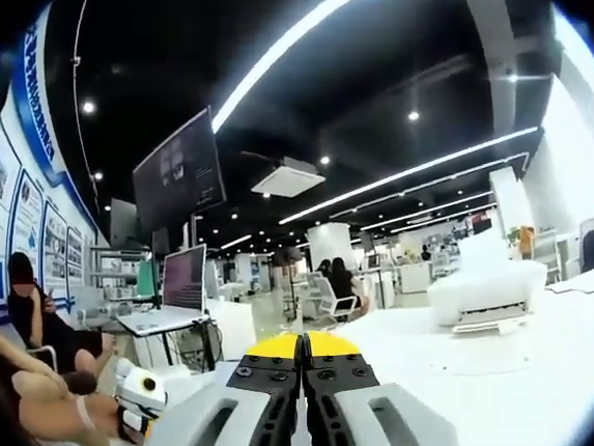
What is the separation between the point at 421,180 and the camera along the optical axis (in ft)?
14.812

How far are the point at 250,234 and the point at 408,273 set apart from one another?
13.470 feet

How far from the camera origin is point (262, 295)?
4.848m

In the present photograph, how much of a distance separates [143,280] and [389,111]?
3.266m

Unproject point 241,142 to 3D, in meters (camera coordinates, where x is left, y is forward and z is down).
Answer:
(0.812, 2.959, -1.173)

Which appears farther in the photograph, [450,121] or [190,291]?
[450,121]

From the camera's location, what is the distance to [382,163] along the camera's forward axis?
380.2 cm

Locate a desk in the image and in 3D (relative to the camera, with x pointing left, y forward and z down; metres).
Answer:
(159, 321), at (0.447, 0.549, 0.307)

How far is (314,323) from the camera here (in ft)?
12.291

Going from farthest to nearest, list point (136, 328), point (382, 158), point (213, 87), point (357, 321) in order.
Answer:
point (382, 158) > point (213, 87) > point (357, 321) > point (136, 328)

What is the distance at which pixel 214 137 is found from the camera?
0.660 metres

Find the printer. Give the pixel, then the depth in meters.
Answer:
(485,290), 0.448 meters

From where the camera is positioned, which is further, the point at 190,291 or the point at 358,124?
the point at 358,124

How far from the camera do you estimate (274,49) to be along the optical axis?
123.8 cm

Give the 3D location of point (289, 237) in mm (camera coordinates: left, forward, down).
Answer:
(182, 5461, 349)

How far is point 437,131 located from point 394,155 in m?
0.952

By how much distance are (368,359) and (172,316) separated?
2.065ft

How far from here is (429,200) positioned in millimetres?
5018

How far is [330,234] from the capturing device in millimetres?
5187
